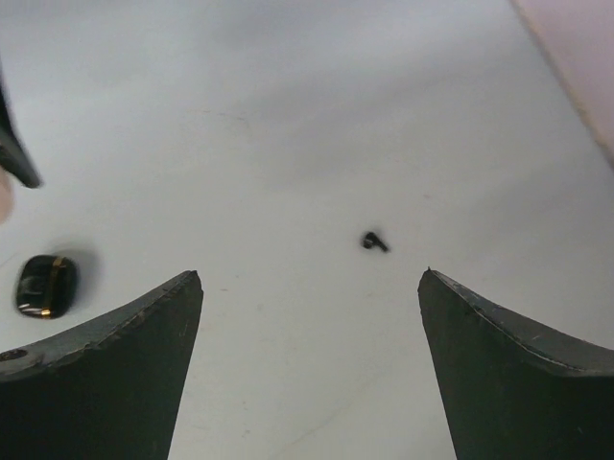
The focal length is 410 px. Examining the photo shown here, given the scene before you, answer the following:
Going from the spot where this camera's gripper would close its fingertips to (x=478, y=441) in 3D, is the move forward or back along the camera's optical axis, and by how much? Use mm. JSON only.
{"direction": "back", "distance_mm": 51}

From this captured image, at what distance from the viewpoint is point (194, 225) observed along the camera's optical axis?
0.39m

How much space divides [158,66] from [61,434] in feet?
1.40

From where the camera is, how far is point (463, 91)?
1.604 ft

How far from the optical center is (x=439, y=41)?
500 mm

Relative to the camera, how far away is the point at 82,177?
384mm

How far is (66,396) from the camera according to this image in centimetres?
6.8

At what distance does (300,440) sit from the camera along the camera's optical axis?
36.6 cm

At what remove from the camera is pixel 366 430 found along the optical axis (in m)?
0.38

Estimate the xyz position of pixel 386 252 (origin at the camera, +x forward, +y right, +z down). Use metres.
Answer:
(0.422, 0.081, 0.023)

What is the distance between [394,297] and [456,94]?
256 mm

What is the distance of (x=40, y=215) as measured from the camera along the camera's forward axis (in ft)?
1.22

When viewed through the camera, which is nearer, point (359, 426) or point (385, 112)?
point (359, 426)

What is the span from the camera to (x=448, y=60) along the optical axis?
1.626ft

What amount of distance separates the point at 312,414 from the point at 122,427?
314 mm

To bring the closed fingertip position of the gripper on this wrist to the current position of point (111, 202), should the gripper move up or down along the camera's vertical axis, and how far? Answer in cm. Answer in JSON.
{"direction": "up", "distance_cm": 4.3}

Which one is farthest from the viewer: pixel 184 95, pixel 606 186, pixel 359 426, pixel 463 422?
pixel 606 186

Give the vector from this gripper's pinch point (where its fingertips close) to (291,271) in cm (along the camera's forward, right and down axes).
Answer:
(25.1, -1.6, 2.3)

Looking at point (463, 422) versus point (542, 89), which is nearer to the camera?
point (463, 422)

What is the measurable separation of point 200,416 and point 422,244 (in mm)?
269

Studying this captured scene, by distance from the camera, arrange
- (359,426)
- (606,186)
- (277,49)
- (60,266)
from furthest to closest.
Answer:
1. (606,186)
2. (277,49)
3. (359,426)
4. (60,266)

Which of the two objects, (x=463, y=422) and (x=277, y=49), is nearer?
(x=463, y=422)

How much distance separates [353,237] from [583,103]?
1.204 feet

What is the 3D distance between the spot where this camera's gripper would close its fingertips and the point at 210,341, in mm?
253

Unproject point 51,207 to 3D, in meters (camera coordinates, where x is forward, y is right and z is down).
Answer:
(0.373, -0.231, -0.020)

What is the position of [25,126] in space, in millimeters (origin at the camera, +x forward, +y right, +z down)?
(386, -263, -96)

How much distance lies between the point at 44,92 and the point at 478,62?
48.1cm
